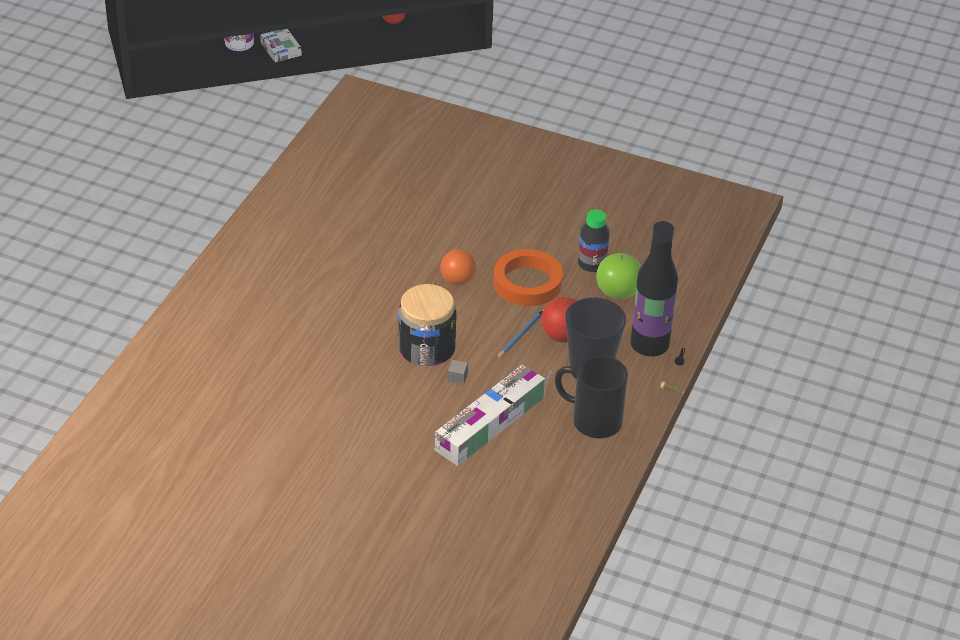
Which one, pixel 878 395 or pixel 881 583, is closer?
pixel 881 583

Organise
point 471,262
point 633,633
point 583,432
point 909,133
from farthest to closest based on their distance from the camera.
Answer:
point 909,133 → point 633,633 → point 471,262 → point 583,432

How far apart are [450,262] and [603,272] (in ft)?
0.780

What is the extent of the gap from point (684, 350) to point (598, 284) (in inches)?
7.09

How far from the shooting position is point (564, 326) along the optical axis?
121.81 inches

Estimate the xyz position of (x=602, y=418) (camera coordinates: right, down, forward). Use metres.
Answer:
(0.177, 0.142, 2.963)

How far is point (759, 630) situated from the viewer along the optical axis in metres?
3.765

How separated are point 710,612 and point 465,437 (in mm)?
1041

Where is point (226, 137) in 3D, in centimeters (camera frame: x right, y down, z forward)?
(-59.1, -42.6, 478.7)

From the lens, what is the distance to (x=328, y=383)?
3.058m

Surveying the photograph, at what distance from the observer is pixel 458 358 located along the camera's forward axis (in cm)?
310.6

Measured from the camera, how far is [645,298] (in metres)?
3.048

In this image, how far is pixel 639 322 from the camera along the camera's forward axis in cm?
308.7

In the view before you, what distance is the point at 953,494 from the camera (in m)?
4.028

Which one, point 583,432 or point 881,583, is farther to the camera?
point 881,583

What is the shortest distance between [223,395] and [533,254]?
555mm

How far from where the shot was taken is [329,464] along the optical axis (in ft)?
9.639
